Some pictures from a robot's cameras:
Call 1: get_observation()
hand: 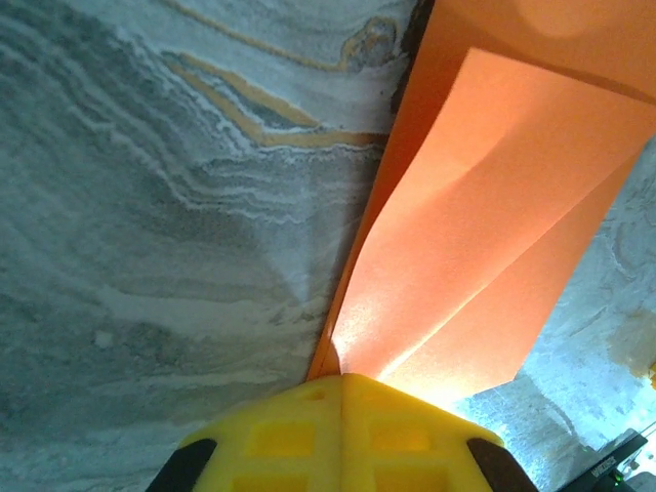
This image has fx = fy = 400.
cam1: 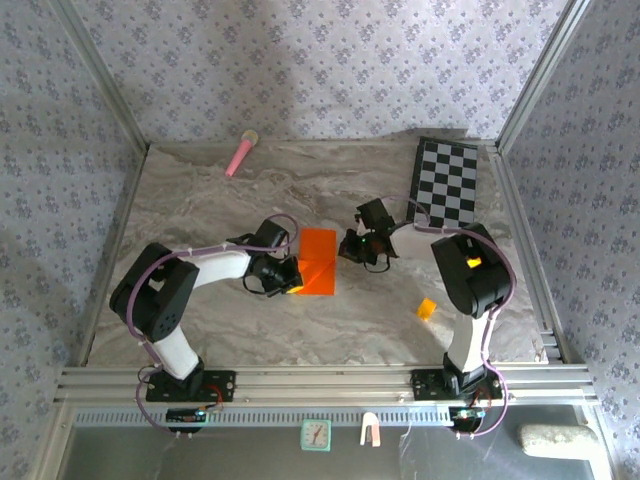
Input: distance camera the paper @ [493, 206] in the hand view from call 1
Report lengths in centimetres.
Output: 8.7
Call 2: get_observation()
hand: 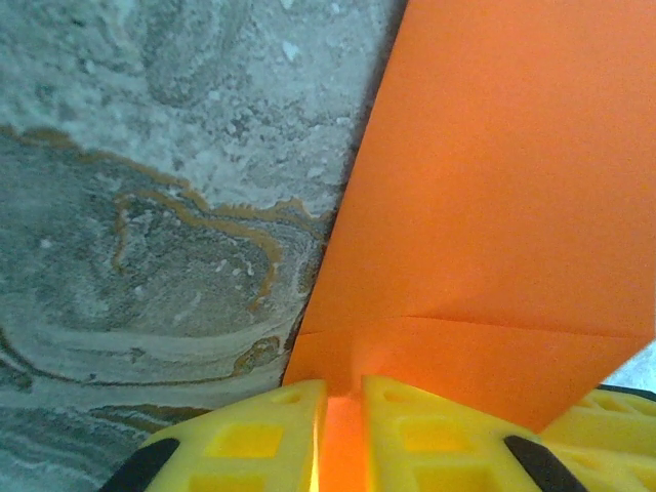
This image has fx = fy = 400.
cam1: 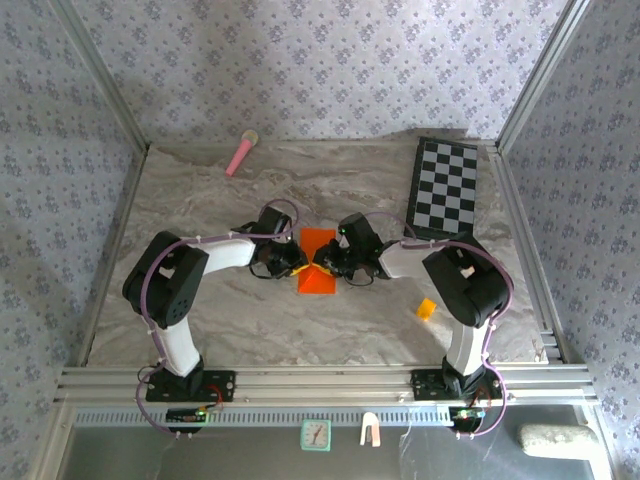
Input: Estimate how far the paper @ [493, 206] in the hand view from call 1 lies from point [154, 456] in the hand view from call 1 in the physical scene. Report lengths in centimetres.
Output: 8.4
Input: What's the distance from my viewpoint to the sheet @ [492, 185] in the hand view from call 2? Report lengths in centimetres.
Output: 8.3
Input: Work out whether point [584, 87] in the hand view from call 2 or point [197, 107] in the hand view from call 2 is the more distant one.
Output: point [584, 87] in the hand view from call 2
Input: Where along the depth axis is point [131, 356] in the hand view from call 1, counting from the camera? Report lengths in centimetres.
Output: 6.1
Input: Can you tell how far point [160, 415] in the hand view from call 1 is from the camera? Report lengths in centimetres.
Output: 6.9
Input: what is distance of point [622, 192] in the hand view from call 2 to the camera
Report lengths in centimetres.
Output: 9.4
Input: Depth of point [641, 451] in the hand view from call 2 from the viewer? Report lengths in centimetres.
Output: 9.4
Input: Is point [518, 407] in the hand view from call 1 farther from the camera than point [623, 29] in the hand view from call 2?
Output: yes
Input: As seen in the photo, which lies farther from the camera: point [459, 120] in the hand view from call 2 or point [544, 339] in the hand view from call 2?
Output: point [544, 339] in the hand view from call 2
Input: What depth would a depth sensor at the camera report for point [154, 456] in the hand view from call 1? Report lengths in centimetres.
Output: 7.3
